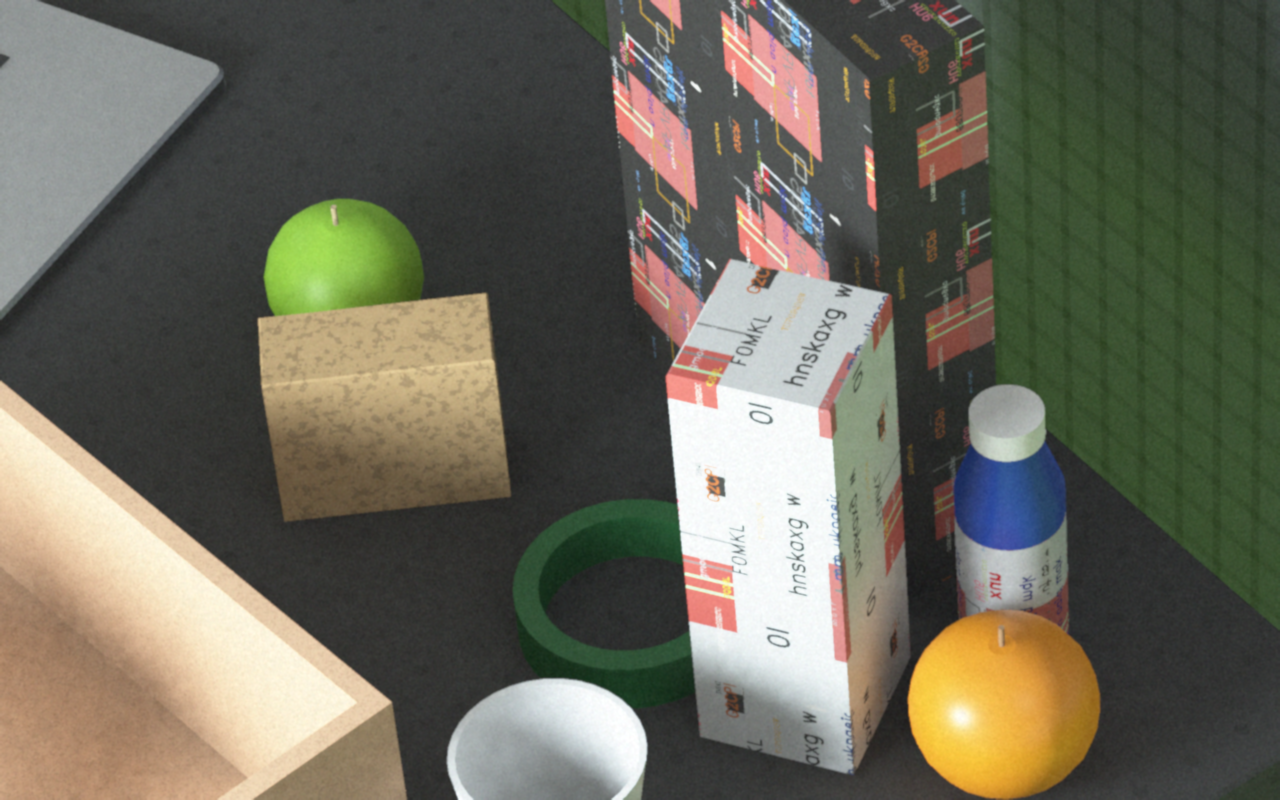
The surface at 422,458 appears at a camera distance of 2.33 metres.
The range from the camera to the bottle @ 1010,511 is 2.18 metres.
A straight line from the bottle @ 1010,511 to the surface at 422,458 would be 0.28 metres long.
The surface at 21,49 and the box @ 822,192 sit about 0.54 metres from each other.
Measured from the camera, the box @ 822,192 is 2.17 metres away.
